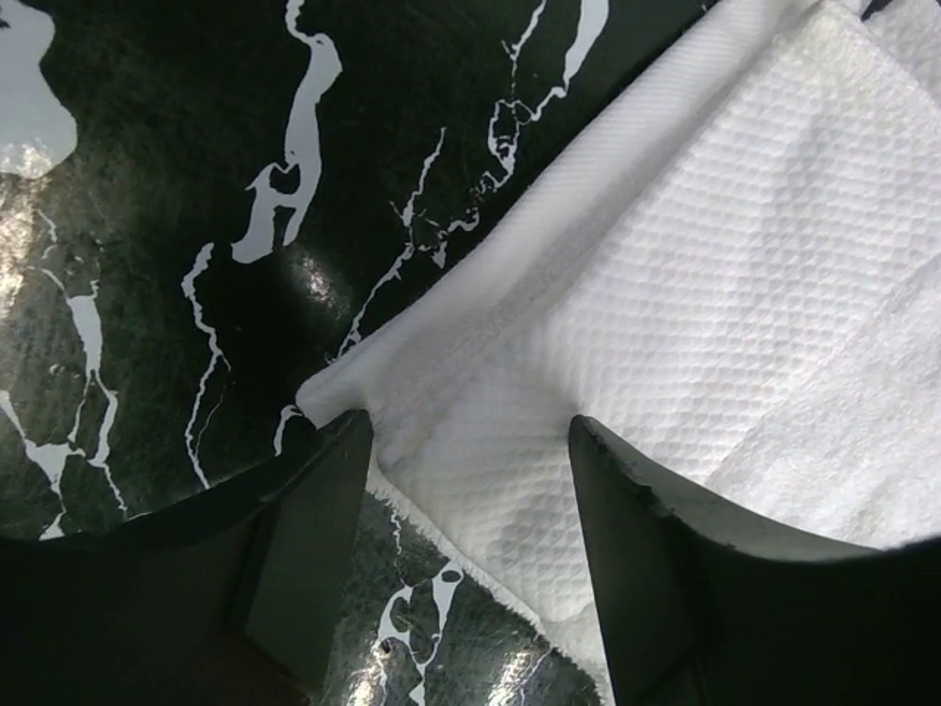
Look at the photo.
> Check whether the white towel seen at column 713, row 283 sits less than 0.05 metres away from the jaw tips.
no
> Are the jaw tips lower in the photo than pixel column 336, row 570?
no
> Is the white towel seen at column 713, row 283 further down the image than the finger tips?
no
